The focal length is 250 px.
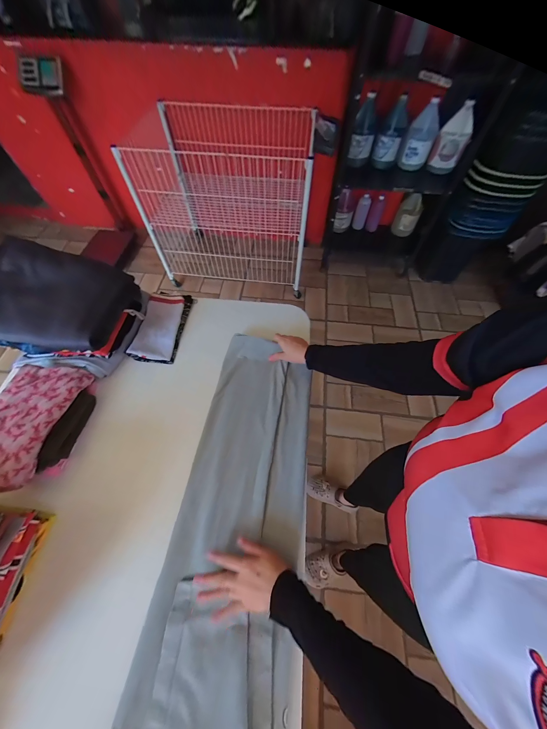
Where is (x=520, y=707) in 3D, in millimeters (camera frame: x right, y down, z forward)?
(150, 209, 149)

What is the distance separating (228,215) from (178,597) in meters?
1.551

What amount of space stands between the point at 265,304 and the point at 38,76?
1827 millimetres

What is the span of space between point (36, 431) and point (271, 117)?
1.747 m

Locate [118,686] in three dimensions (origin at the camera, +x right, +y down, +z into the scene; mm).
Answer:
(-264, 547, 417)

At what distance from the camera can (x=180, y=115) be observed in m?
1.346

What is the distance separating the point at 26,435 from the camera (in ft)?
1.498

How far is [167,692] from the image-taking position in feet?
1.147

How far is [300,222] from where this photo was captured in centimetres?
140.5

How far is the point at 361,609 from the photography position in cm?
93.7

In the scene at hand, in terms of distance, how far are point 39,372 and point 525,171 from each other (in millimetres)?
2246

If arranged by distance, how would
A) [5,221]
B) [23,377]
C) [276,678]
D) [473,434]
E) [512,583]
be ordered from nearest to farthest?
[512,583] < [473,434] < [276,678] < [23,377] < [5,221]

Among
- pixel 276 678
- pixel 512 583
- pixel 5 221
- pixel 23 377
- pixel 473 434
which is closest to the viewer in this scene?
pixel 512 583

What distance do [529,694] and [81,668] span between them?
627mm

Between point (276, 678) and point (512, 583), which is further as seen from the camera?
point (276, 678)

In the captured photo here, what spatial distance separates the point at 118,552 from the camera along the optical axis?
0.527m

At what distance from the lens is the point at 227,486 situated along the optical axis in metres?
0.503

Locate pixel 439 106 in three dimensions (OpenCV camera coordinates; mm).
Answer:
(899, -1394, 1330)

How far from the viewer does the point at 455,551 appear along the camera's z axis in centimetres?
19.5

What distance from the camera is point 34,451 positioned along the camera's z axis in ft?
1.505

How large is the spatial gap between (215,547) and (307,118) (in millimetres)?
1855

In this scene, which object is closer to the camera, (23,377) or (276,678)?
(276,678)

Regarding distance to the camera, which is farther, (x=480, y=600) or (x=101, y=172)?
(x=101, y=172)
